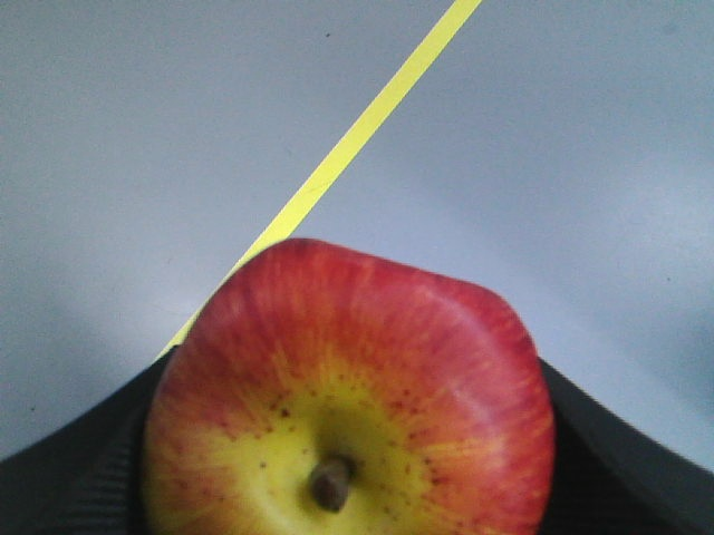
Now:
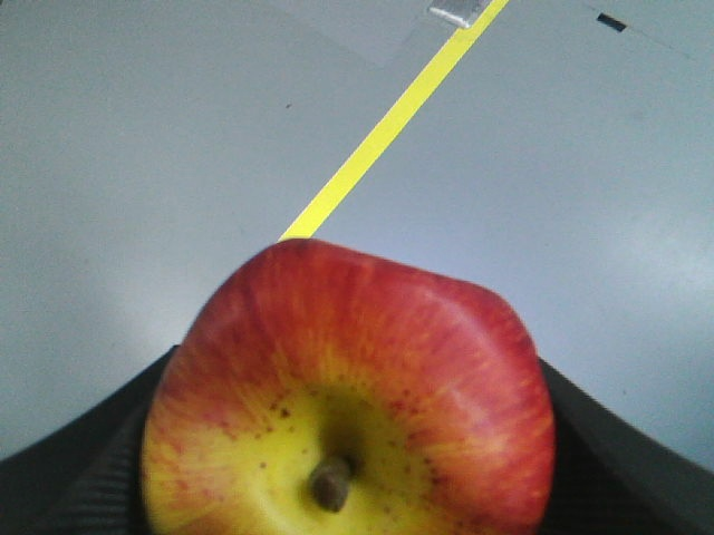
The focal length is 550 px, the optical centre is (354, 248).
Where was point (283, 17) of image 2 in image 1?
out of view
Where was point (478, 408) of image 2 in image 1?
moved
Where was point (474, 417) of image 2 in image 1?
moved
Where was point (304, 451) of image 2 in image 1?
moved
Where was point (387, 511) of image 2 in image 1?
moved
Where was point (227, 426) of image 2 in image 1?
moved
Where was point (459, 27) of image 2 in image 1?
out of view
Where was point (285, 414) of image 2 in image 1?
moved
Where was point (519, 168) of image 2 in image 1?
[562, 83]
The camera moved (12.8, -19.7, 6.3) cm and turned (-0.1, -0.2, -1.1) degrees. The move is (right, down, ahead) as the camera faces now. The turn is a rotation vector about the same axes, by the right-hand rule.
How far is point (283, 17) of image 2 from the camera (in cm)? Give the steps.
Match in image 1: out of view, so can't triangulate
Depth ≈ 146.3 cm
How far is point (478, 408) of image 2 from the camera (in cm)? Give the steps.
Match in image 1: it moved, so can't triangulate
Depth ≈ 7.9 cm
